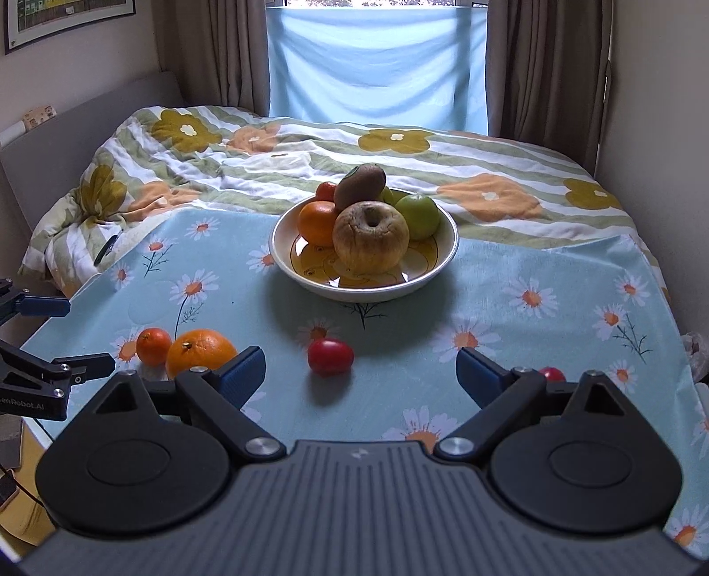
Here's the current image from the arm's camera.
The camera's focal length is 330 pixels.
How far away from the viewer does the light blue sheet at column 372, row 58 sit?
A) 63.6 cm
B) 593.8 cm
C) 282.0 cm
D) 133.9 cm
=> D)
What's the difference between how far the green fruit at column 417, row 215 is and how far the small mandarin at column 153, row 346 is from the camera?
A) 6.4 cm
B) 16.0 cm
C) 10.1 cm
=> C)
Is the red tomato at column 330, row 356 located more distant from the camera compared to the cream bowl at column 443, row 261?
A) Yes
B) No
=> B)
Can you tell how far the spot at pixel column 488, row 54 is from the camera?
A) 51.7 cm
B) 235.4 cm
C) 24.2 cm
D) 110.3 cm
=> D)
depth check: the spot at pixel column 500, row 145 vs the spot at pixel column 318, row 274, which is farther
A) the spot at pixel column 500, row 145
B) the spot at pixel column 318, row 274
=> A)
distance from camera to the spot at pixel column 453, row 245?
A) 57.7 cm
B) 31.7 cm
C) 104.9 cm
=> B)
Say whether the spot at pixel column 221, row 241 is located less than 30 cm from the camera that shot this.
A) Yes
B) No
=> B)
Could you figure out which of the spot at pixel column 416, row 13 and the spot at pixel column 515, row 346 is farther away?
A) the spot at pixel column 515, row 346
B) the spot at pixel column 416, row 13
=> B)
